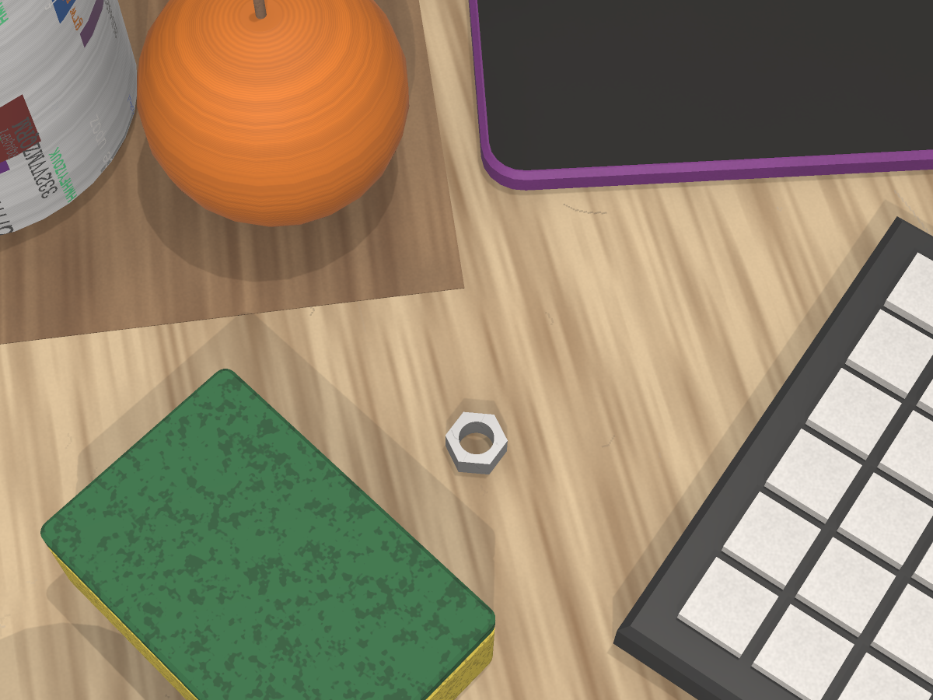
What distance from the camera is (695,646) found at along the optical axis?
14.36 inches

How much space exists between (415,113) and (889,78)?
0.125 metres

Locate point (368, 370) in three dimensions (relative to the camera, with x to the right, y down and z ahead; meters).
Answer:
(-0.024, 0.005, 0.409)

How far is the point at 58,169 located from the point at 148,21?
0.066 metres

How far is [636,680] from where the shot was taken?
37.6cm

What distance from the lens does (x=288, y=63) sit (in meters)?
0.377

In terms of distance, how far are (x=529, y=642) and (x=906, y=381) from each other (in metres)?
0.107

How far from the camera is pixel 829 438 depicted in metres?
0.387

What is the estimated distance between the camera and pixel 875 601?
36.6cm

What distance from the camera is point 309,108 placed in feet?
1.243

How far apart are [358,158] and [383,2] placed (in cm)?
8.4

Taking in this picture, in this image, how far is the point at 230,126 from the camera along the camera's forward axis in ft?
1.242

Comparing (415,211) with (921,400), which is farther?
(415,211)

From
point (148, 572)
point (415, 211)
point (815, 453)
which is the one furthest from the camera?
point (415, 211)

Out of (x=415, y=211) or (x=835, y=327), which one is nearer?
(x=835, y=327)

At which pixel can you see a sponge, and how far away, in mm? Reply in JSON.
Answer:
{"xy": [264, 565], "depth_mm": 354}

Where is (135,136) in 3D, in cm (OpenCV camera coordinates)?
(-8.7, -5.6, 43.9)

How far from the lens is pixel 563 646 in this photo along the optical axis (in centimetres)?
37.9
